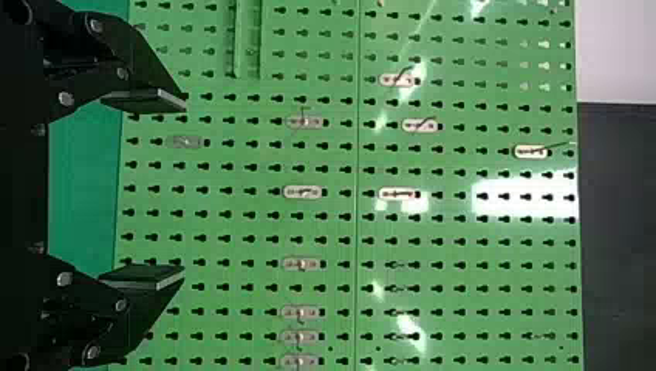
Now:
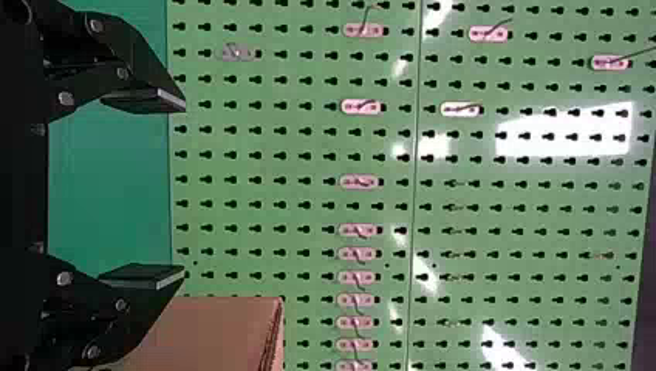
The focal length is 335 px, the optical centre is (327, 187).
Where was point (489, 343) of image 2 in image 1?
out of view
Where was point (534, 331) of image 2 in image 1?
out of view
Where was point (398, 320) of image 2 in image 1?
out of view
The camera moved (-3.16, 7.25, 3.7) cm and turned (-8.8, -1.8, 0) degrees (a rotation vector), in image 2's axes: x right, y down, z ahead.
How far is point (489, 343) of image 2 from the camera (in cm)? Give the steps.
Match in image 1: out of view, so can't triangulate
Depth by eye ≈ 81.4 cm
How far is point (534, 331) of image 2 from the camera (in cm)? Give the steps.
Match in image 1: out of view, so can't triangulate
Depth by eye ≈ 79.7 cm
